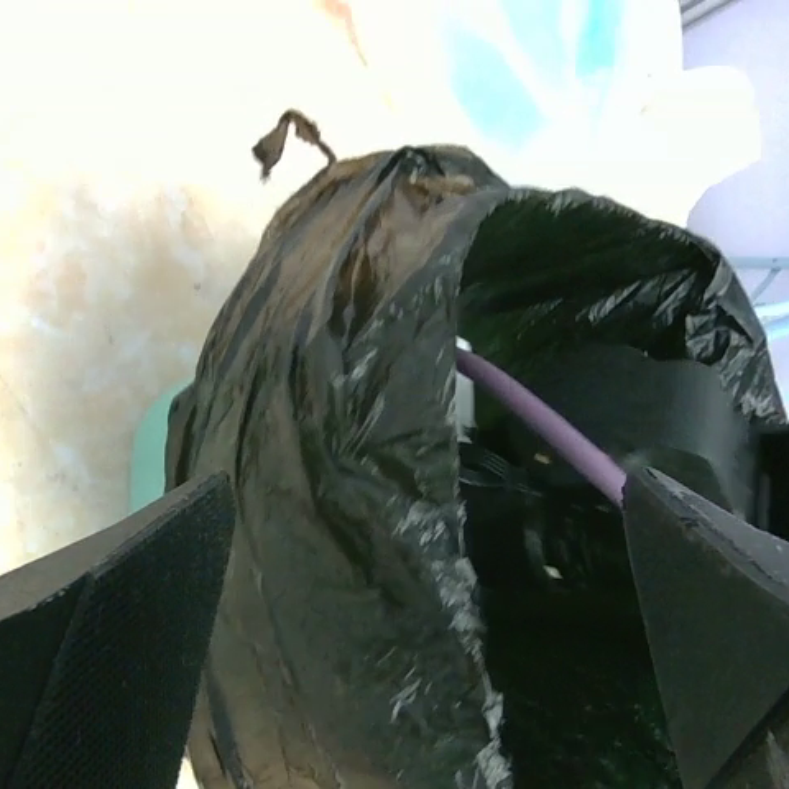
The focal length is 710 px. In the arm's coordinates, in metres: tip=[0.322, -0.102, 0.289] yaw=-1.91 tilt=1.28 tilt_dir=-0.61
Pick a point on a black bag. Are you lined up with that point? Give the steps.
Black bag: at (375, 689)
Where the gripper would land if lowered vertically: (290, 513)
Error right in the picture ≈ 0.023 m
Error up in the picture ≈ -0.045 m
Picture right, in the arm's axes = (cos(yaw), sin(yaw)) = (cos(-1.91), sin(-1.91)) = (-0.333, -0.943)
Picture up, in the arm's axes = (-sin(yaw), cos(yaw)) = (0.943, -0.333)
Move = error right × picture right + error up × picture up = 0.023 × (-0.333, -0.943) + (-0.045) × (0.943, -0.333) = (-0.050, -0.007) m
Goal = tip + move = (0.322, -0.102) + (-0.050, -0.007) = (0.272, -0.109) m
Length of the move = √((-0.050)² + (-0.007)²) = 0.050 m
Lined up (within 0.02 m)? 0.050 ≥ 0.02, so no
